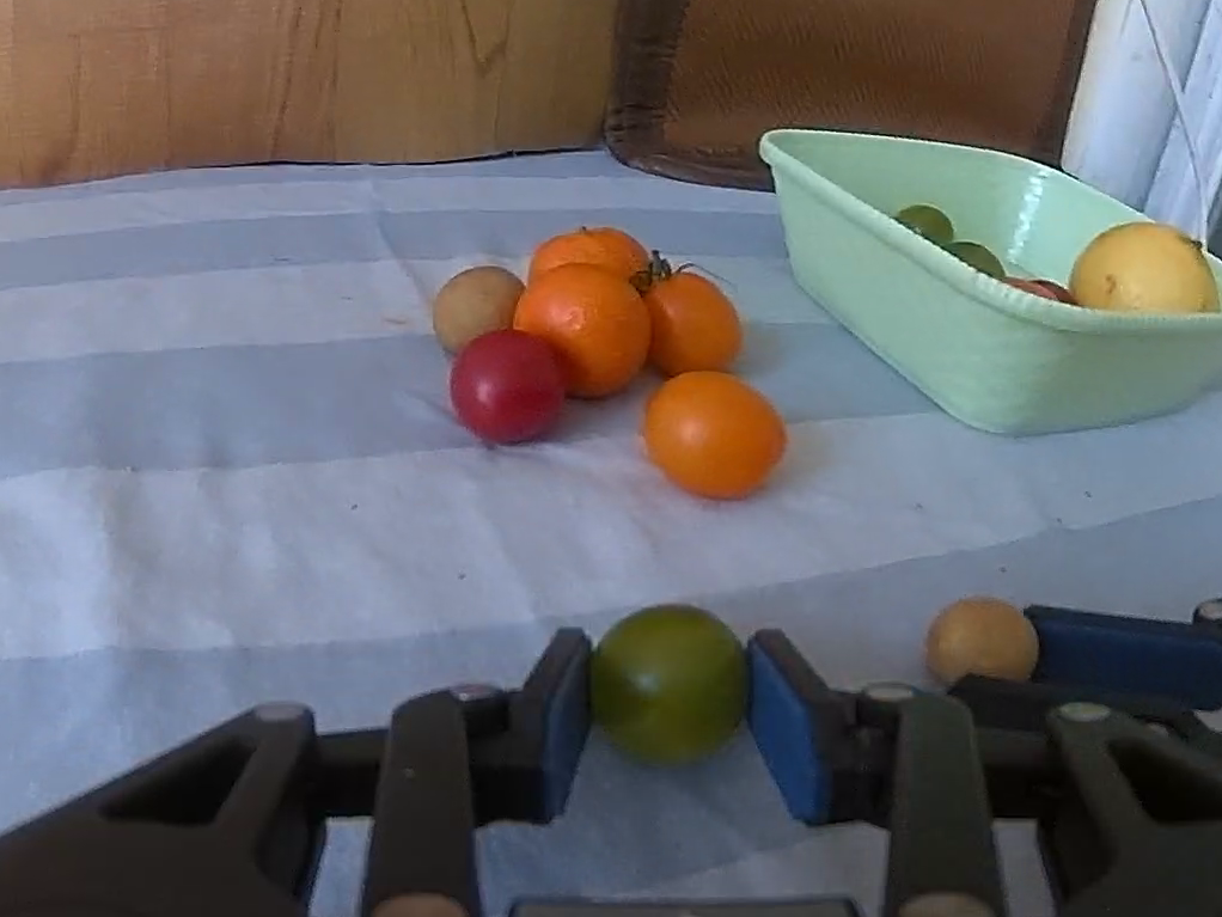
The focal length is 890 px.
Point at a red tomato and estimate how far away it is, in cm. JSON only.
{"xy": [508, 386], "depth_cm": 21.1}
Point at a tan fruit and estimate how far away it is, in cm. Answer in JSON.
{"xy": [478, 309], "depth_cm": 24.1}
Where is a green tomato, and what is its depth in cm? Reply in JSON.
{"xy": [667, 683], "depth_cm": 13.6}
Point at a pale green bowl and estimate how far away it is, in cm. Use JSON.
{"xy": [1044, 366], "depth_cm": 24.2}
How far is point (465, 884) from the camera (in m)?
0.06
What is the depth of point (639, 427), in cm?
23.9
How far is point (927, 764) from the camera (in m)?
0.08
